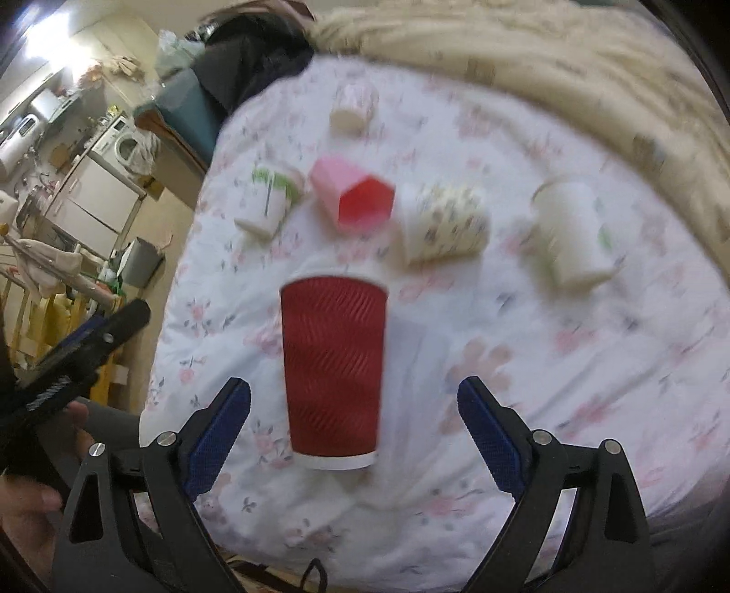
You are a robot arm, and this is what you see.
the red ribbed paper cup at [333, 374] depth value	17.0 cm
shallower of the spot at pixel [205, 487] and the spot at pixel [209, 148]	The spot at pixel [205, 487]
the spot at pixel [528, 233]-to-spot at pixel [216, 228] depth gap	13.5 cm
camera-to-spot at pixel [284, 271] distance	29.6 cm
